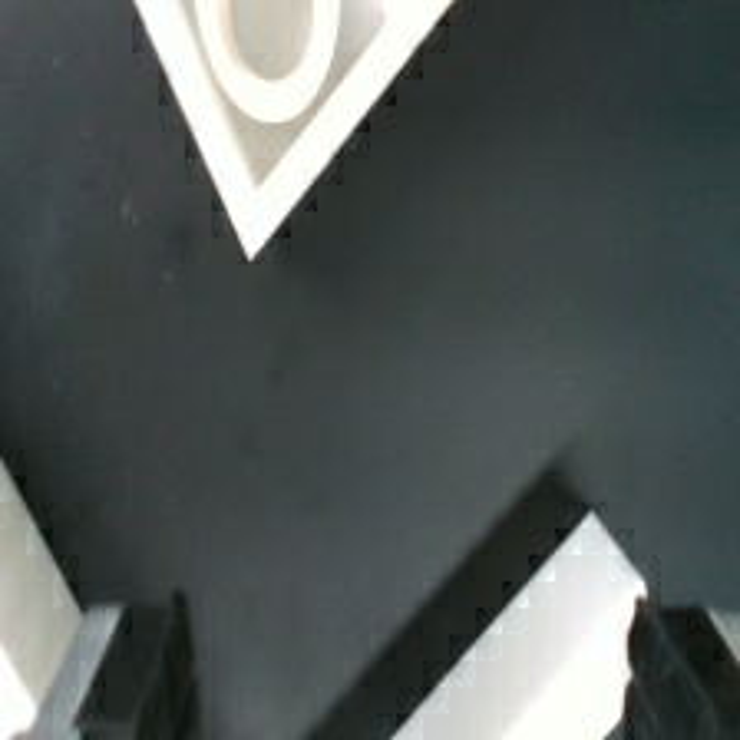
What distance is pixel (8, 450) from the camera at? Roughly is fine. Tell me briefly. 155 millimetres, roughly.
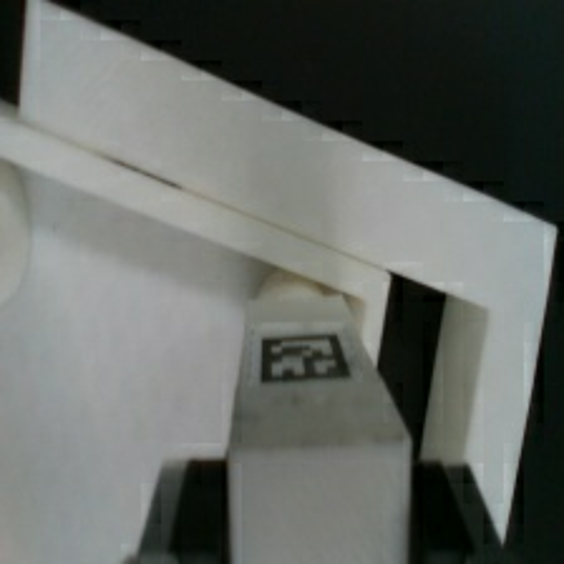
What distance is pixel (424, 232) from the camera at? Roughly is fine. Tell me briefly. 131 millimetres, roughly.
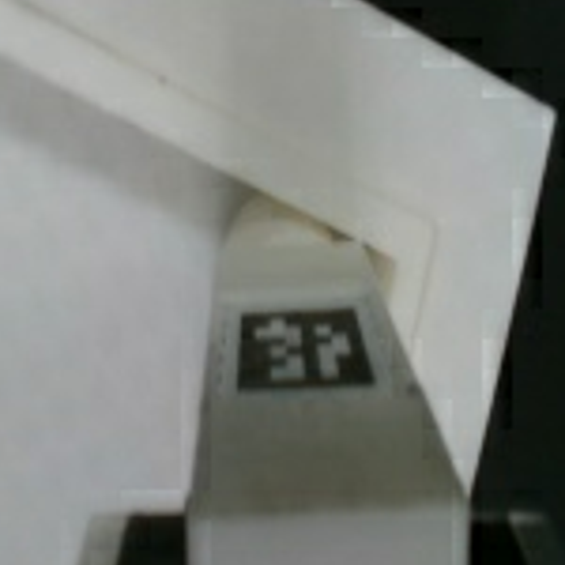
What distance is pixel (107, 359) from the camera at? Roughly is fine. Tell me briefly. 158 millimetres, roughly.
